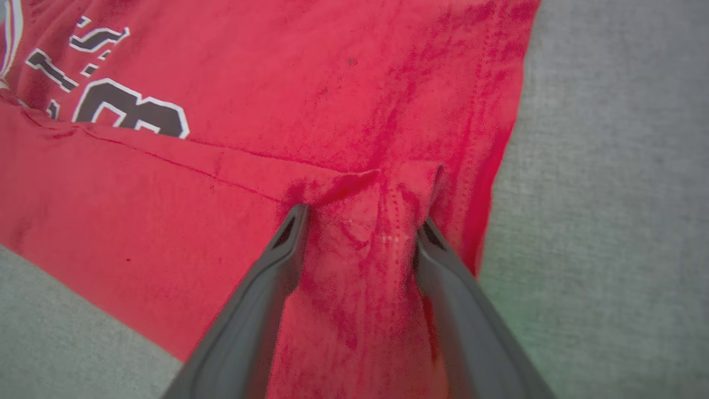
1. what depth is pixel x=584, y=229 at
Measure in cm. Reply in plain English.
Pixel x=584, y=229 is at a depth of 9.2 centimetres.
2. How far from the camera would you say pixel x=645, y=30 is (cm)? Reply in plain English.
From where the picture was taken, pixel x=645, y=30 is about 10.9 centimetres away.
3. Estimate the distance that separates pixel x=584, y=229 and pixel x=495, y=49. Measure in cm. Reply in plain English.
The Euclidean distance from pixel x=584, y=229 to pixel x=495, y=49 measures 8.2 centimetres.
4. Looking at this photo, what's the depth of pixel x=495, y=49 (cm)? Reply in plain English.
From the viewpoint of this photo, pixel x=495, y=49 is 11.7 centimetres away.
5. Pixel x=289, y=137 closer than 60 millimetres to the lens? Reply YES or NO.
NO
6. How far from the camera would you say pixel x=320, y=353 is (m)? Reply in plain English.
Pixel x=320, y=353 has a depth from the camera of 0.098 metres.
